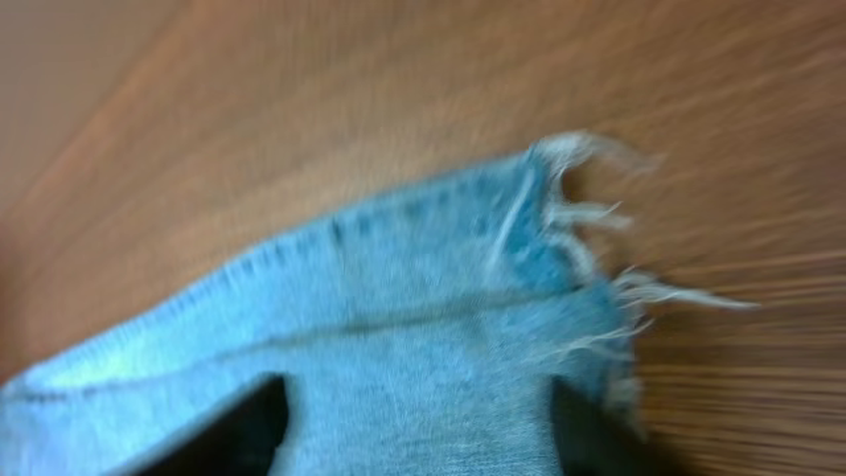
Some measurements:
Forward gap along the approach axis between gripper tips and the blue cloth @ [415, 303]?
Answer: Approximately 6.9 centimeters.
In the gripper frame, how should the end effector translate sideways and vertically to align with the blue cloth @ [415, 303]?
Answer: Left: 0.2 centimeters, down: 2.2 centimeters.
